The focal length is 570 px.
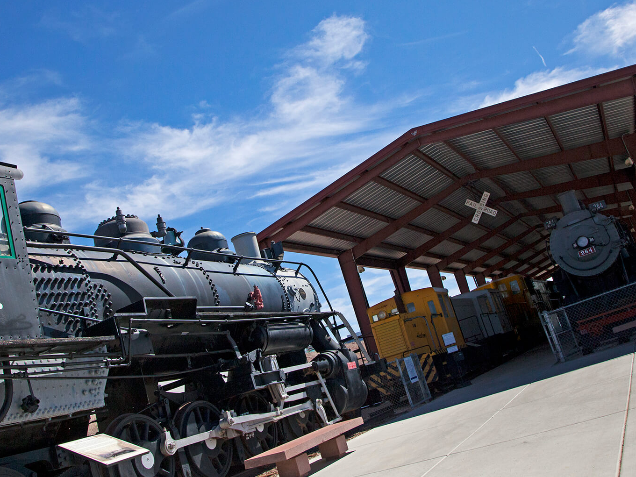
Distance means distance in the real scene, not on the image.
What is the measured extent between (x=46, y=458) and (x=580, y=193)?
27102mm

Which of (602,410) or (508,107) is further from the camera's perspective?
(508,107)

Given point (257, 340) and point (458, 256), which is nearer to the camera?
point (257, 340)

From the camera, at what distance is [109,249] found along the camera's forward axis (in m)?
7.09

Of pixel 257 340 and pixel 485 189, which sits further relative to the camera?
pixel 485 189

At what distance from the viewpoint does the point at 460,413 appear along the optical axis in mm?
9408

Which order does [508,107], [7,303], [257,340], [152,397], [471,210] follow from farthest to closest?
[471,210] > [508,107] > [257,340] > [152,397] > [7,303]

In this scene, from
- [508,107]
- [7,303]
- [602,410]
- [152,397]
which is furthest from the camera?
[508,107]

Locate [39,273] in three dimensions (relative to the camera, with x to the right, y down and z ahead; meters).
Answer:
(-2.97, 0.37, 5.94)

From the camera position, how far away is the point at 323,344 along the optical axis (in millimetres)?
11079

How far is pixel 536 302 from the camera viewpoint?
27.2 m

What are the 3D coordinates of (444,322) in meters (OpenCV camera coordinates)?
(3.98, 2.67, 18.26)

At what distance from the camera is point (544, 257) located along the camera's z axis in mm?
50982

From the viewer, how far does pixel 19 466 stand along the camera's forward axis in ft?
17.7

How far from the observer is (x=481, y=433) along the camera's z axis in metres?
6.86

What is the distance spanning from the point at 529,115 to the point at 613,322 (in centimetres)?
607

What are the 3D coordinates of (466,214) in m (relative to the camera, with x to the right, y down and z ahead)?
(6.80, -1.09, 26.70)

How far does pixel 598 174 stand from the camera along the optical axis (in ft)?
82.7

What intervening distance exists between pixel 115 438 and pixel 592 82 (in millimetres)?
15069

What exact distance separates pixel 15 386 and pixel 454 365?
1400cm

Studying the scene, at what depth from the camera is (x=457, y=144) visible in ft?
61.9

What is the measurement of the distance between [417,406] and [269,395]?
5.73m

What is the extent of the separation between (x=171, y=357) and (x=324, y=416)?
319 centimetres
